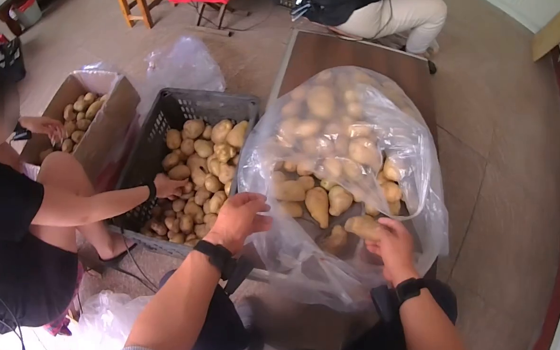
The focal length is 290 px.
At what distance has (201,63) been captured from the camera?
116.1cm

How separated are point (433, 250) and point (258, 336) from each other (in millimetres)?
448

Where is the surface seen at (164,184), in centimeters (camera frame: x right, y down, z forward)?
(-34.6, 2.7, 82.6)

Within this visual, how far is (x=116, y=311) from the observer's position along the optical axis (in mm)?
665

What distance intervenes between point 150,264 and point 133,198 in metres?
0.343

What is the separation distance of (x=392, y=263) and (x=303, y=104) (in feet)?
1.640

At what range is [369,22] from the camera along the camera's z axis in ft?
3.415

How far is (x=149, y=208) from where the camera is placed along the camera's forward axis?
35.57 inches

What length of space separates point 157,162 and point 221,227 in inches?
21.66

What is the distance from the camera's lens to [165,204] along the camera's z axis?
94.0 cm

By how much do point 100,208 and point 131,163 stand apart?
185 mm

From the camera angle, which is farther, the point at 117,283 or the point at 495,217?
the point at 495,217

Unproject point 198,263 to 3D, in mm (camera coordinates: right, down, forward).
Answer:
(-126, 137, 425)

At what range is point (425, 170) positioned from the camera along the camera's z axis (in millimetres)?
631

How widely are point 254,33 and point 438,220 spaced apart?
1.305 meters

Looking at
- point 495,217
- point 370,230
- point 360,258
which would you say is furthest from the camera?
point 495,217

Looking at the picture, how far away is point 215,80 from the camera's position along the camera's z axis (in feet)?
3.703

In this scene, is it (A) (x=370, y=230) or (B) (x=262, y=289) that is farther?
(B) (x=262, y=289)

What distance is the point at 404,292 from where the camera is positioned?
0.452 meters

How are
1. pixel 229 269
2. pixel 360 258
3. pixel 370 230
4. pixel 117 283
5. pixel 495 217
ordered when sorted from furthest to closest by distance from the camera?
pixel 495 217
pixel 117 283
pixel 360 258
pixel 370 230
pixel 229 269

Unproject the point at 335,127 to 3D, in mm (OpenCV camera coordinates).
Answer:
(144, -125, 745)

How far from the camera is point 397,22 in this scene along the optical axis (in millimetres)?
1033

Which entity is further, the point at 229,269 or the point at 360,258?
the point at 360,258
